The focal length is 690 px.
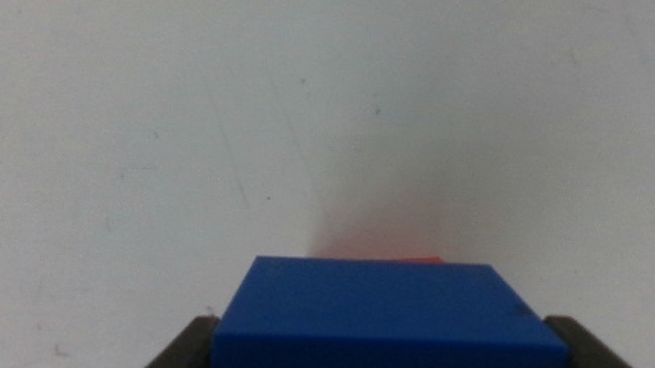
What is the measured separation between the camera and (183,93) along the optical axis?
0.256 m

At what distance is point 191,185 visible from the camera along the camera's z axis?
255 mm

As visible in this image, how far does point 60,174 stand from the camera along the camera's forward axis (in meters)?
0.255

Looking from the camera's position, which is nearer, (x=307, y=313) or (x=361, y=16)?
(x=307, y=313)

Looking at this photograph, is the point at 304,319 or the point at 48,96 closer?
the point at 304,319

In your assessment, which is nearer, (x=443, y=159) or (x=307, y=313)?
(x=307, y=313)

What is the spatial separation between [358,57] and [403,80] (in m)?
0.019

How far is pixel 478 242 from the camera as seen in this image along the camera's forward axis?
0.255m

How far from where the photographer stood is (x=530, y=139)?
25.6 cm

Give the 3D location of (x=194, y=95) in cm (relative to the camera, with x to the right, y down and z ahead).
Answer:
(-4.9, -3.3, 25.6)

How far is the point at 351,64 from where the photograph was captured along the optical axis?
258 mm

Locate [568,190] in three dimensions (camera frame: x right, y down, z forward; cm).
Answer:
(8.9, 0.2, 25.5)

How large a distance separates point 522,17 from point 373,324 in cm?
17.0

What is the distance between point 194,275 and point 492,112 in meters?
0.126

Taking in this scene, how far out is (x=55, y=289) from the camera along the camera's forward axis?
0.254 m

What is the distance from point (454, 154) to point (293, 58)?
7.0 cm

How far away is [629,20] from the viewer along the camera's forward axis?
257 millimetres
